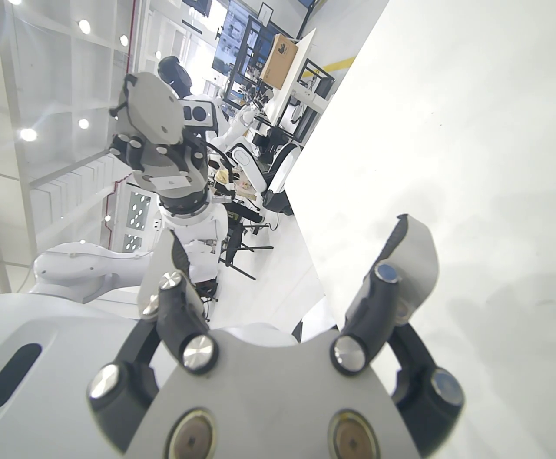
* **real distance point (x=80, y=22) to point (x=71, y=219):** 3117 mm
* **estimated depth of point (x=128, y=94):** 141 mm
* **measured depth of point (x=501, y=357):** 133 mm
